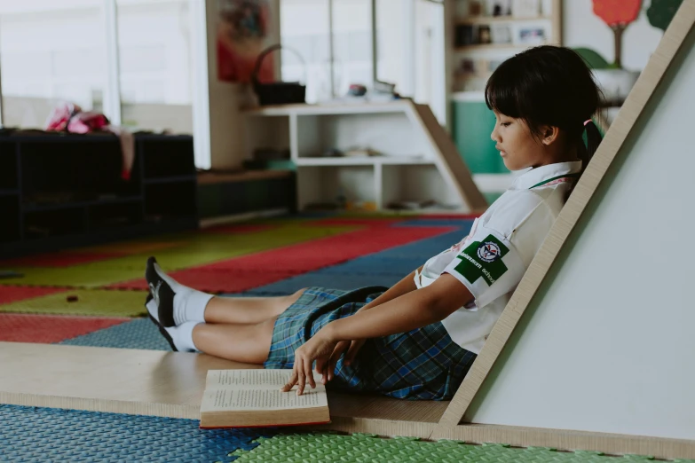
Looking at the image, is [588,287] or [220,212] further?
[220,212]

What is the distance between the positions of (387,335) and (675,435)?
0.52 m

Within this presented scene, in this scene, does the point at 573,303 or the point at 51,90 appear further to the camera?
the point at 51,90

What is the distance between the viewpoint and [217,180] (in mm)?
6547

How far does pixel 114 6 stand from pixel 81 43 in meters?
0.36

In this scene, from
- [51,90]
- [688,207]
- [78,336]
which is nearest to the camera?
[688,207]

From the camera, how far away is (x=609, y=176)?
1.39m

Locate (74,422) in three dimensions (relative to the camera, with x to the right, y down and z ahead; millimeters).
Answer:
(-518, 362, 1652)

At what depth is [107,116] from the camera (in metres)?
6.12

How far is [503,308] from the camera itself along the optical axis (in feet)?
5.15

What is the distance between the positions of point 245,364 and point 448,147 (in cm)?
562

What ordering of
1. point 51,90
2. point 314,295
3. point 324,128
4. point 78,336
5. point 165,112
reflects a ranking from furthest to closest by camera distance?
point 324,128 > point 165,112 > point 51,90 > point 78,336 > point 314,295

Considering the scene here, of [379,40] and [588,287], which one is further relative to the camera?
[379,40]

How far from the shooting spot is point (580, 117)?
5.03 ft

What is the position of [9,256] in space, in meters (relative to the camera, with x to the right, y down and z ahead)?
(-1.79, 0.13, 4.62)

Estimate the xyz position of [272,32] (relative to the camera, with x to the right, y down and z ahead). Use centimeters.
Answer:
(-66, -177, 776)

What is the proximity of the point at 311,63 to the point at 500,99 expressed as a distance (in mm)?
7468

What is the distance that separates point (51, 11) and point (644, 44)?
550 cm

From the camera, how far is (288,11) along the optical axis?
8.81 metres

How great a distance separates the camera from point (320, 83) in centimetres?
870

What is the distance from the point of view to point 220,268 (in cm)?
402

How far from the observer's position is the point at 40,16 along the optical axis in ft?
18.0

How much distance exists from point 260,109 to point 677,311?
628 centimetres
